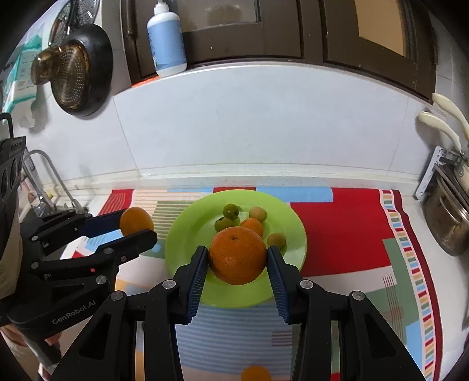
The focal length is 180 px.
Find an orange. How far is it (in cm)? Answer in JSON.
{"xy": [236, 251], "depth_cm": 10.9}
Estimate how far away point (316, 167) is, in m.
0.329
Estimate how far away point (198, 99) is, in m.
0.263
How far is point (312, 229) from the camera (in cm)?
28.6
